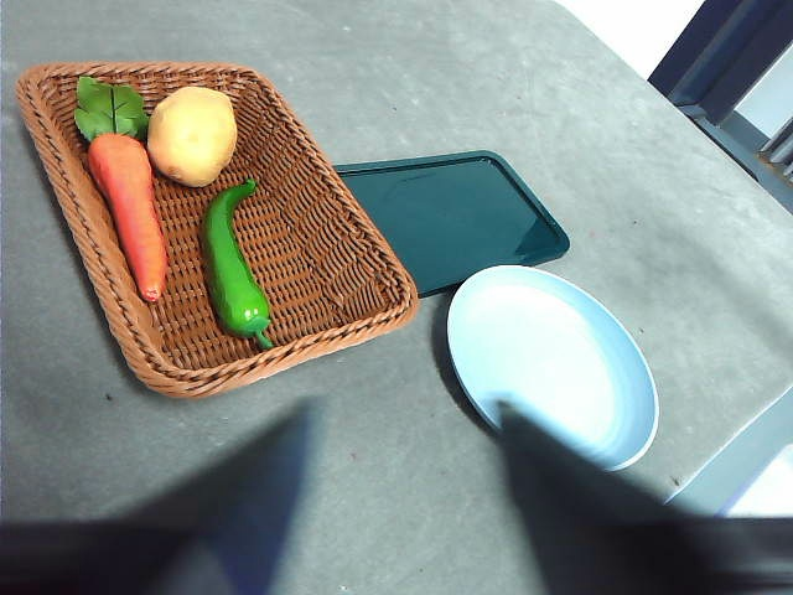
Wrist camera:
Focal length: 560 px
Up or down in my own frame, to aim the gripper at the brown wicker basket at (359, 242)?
Down

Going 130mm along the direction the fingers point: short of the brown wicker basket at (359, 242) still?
Yep

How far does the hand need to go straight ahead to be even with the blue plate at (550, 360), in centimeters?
33.6cm

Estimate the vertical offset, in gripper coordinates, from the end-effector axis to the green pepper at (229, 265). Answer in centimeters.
4.3cm down

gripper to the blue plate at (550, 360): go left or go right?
Right

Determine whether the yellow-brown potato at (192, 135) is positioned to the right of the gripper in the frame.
Nope

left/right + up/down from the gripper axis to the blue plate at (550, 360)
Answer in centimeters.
12.9cm to the right, then 15.6cm down

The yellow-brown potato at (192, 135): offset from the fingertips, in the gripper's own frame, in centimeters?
16.0cm to the left, then 3.8cm up, then 32.6cm forward

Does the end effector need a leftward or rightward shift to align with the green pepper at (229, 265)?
Left

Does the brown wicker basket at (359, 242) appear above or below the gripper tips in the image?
Above

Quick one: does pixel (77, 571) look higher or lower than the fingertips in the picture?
Lower

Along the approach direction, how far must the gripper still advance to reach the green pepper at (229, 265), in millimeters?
257mm

